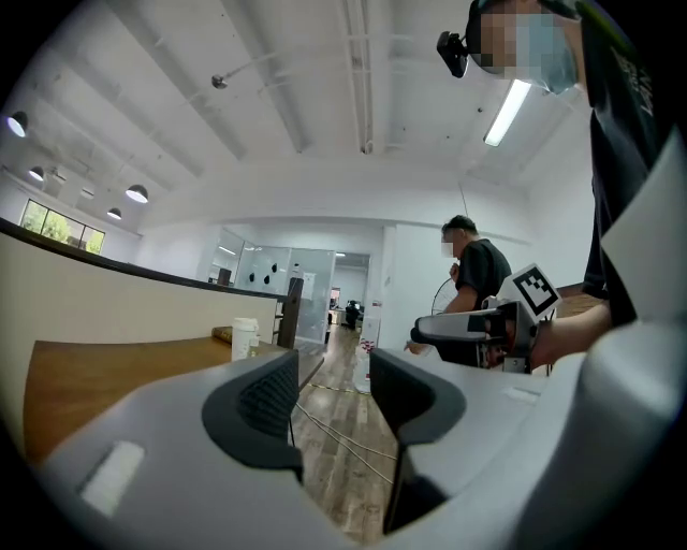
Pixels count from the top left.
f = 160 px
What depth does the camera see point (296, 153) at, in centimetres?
249.8 centimetres
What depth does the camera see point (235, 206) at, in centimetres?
247.7 centimetres
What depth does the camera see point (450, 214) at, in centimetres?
189.7 centimetres
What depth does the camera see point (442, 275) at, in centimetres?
180.0 centimetres
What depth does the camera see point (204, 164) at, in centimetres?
268.5 centimetres
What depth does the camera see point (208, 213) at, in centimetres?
259.8 centimetres
